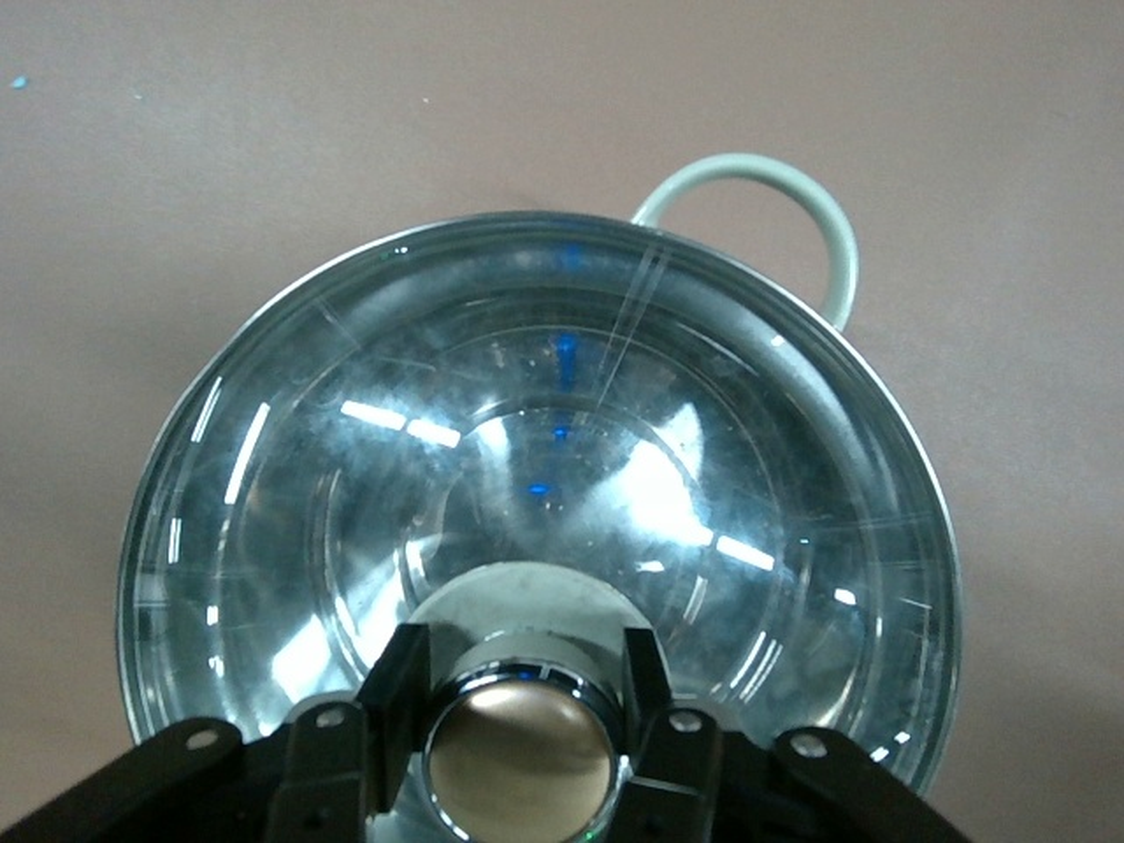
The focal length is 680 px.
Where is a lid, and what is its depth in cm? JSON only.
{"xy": [527, 439], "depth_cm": 28.0}
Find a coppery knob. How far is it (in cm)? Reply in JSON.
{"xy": [520, 759], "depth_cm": 14.4}
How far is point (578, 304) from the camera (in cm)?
22.4
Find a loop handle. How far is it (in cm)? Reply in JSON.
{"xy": [766, 169], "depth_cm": 31.5}
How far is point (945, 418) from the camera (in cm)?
32.5
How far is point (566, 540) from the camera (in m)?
0.293
